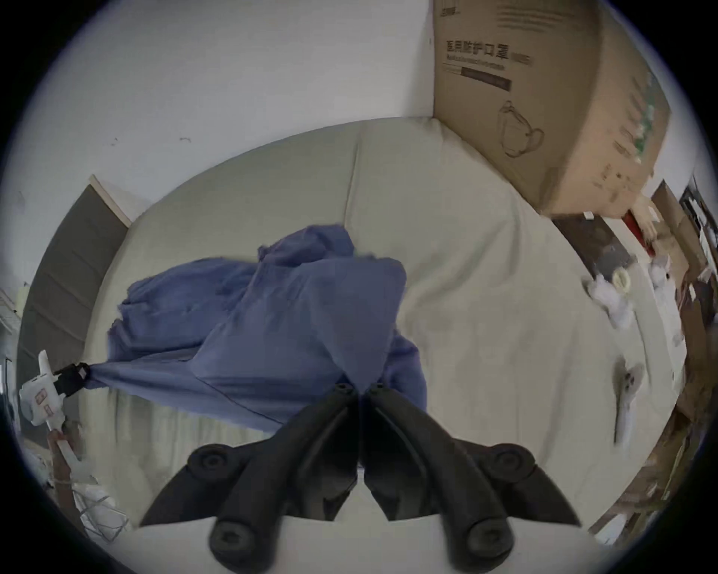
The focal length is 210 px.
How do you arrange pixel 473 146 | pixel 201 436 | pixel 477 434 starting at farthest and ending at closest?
pixel 473 146
pixel 201 436
pixel 477 434

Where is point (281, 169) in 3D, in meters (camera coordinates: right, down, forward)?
(-0.194, -0.293, 0.454)

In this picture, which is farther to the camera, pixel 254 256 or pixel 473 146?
pixel 473 146

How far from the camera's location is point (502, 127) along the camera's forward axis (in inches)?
12.24

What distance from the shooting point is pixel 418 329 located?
0.748 ft

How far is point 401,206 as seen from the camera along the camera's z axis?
32.8cm

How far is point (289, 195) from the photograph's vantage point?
1.266ft

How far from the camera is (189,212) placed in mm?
449

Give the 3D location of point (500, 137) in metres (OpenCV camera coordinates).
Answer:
(0.324, -0.342, 0.333)

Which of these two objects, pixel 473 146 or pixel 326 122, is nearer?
pixel 473 146

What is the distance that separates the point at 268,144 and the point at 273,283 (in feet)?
2.022

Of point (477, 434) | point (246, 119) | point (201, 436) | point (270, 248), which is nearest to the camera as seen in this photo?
point (477, 434)

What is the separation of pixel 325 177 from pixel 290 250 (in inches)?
8.11

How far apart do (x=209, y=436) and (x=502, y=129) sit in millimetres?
764

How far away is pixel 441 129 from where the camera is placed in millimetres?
506

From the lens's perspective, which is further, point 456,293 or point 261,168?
point 261,168

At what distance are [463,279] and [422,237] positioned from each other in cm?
8.5

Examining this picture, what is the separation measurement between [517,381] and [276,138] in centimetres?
90.2

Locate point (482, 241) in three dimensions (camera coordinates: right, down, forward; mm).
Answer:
(183, -67, 277)

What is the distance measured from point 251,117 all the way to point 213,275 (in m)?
0.621

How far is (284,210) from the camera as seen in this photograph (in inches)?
14.26

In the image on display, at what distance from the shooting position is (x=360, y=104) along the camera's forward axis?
0.555 meters

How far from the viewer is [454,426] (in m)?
0.172
